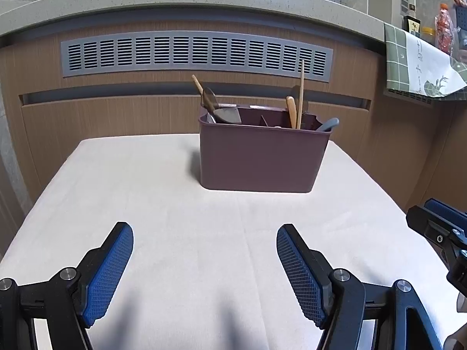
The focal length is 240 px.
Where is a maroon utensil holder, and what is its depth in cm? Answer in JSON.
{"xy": [253, 157], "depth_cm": 31.8}
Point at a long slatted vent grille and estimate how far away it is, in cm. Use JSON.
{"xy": [214, 51], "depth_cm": 43.3}
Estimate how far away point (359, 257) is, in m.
0.229
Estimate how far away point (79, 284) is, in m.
0.067
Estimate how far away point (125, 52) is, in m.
0.420
